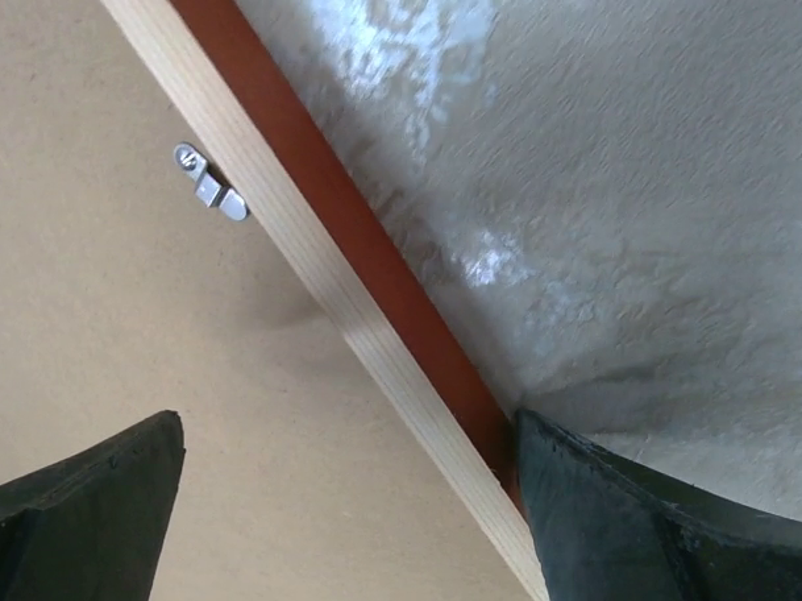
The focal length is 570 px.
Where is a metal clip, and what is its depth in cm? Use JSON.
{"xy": [200, 177], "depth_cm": 14.4}
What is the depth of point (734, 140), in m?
0.096
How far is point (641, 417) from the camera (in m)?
0.135
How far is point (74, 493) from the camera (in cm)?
8.9
